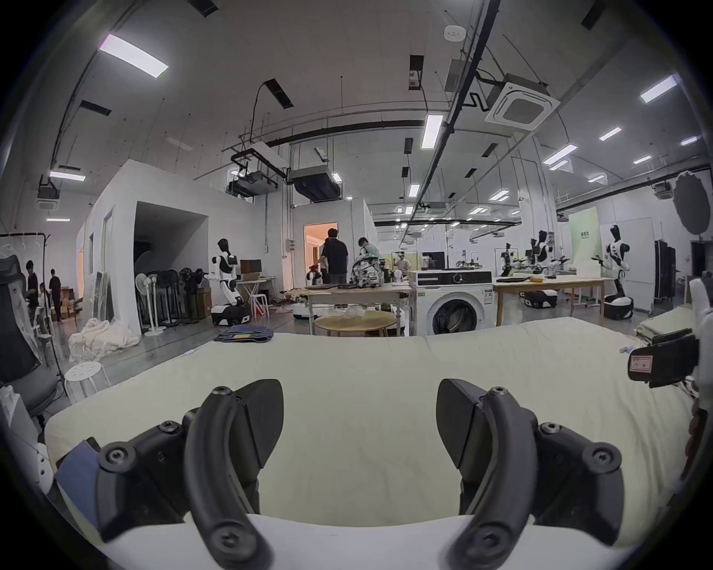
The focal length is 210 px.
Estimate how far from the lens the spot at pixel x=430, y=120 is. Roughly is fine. 109 in
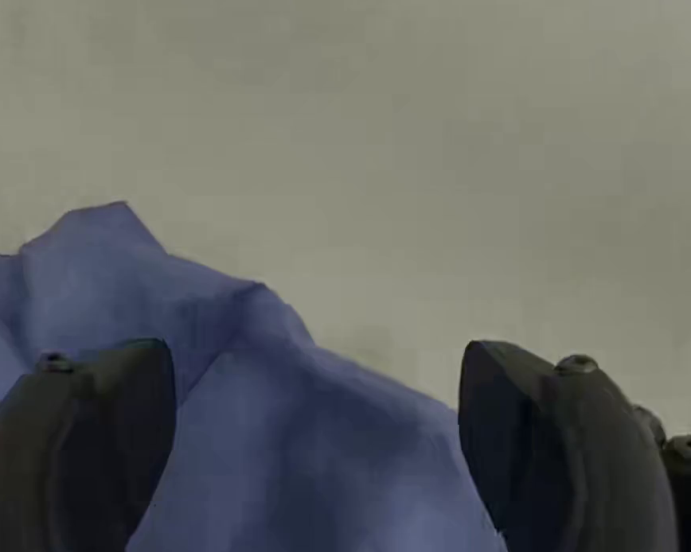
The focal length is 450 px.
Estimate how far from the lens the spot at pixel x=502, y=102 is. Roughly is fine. 9 in
